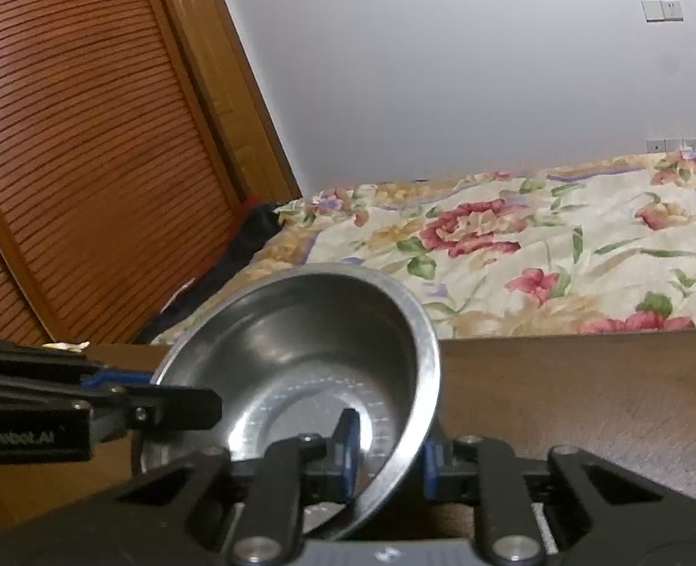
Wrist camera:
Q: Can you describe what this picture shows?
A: Black robot grippers are around a shiny metal bowl on a brown wooden table, with a flower-patterned bed cover, a pale wall and slatted wooden panels behind.
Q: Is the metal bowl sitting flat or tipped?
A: The bowl is tipped to one side, with its opening facing the camera.
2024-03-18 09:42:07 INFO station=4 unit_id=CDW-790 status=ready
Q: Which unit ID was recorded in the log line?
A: CDW-790
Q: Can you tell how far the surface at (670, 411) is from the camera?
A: Approx. 145 mm
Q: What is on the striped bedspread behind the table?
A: It's floral, not striped.
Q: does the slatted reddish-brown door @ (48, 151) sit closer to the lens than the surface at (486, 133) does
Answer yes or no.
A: Yes
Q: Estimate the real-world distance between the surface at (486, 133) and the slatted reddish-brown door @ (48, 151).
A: Approx. 1704 mm
